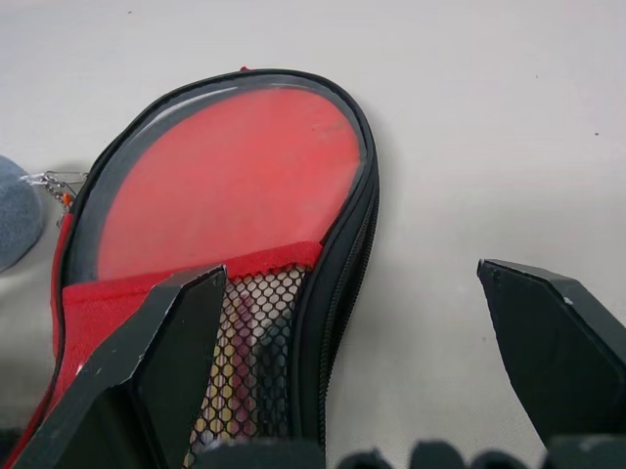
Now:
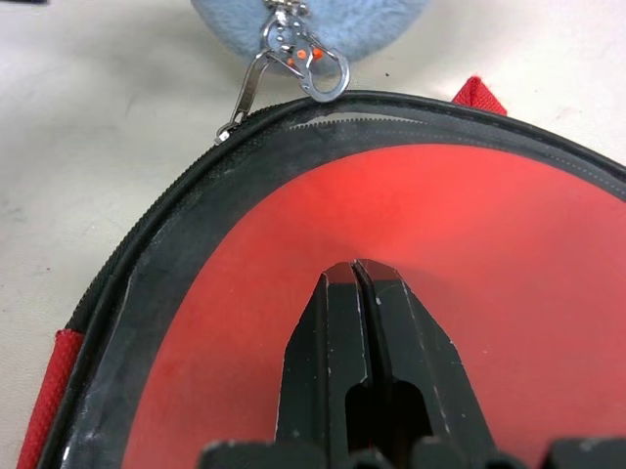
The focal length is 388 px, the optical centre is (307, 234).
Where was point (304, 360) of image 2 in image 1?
on the gripper
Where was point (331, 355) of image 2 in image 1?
on the gripper
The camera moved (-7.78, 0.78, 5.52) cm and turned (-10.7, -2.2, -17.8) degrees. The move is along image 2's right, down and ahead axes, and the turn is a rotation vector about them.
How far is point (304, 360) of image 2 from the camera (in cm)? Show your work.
Same point in image 1: it moves with the camera, so can't triangulate
Depth ≈ 6.5 cm
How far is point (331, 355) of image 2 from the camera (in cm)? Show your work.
Same point in image 1: it moves with the camera, so can't triangulate
Depth ≈ 6.4 cm
